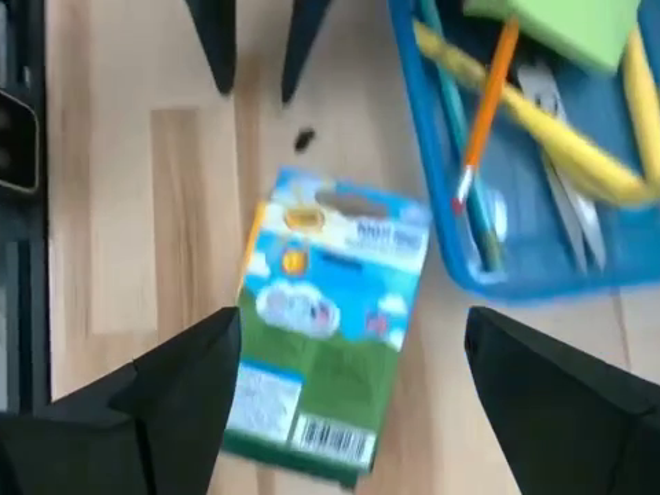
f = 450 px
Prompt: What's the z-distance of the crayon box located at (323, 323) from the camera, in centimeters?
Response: 18.0 cm

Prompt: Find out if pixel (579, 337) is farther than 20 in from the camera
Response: no

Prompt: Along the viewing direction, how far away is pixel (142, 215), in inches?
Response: 8.5 in

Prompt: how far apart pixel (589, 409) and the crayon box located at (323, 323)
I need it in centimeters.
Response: 12.1 cm

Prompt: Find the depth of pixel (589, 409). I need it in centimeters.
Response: 6.7 cm

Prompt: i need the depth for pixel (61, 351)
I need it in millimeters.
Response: 207 mm

